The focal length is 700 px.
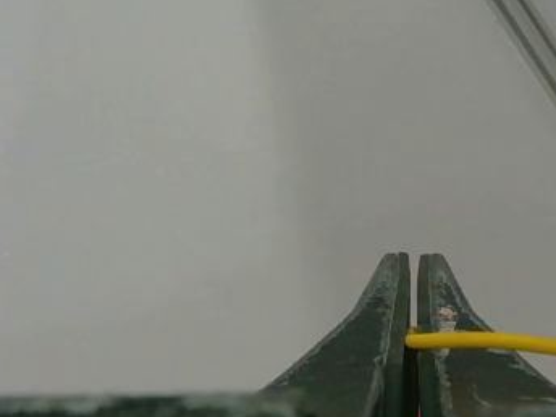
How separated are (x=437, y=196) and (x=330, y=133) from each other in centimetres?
12.4

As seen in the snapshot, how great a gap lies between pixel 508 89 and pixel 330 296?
0.302 m

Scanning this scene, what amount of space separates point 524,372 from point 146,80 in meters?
0.476

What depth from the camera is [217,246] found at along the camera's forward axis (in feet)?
1.777

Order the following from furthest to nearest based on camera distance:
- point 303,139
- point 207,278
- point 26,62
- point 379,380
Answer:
point 303,139 > point 207,278 > point 26,62 > point 379,380

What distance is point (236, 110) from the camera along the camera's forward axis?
1.831 feet

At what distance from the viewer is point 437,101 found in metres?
0.652

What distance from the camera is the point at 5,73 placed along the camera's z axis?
1.602 feet

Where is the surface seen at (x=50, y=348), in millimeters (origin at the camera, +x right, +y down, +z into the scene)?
(-140, 88, 485)

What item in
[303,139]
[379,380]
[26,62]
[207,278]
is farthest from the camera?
[303,139]

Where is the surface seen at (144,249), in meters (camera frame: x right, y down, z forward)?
(-0.089, 0.028, 0.517)

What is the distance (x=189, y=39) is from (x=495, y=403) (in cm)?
50.6

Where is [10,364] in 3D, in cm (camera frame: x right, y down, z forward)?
(-16.0, 9.5, 47.5)

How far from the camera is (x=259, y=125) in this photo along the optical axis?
1.855 feet

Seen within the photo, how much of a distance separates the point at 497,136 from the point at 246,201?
28.5 centimetres

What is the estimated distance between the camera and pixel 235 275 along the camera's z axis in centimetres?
54.5

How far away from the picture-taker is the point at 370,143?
0.613 meters

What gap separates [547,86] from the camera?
72.7cm

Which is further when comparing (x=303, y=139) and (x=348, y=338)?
(x=303, y=139)

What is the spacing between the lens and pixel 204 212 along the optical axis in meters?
0.539

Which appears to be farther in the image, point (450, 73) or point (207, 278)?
point (450, 73)

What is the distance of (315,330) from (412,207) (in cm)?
14.5

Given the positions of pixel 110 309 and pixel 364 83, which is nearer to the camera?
pixel 110 309
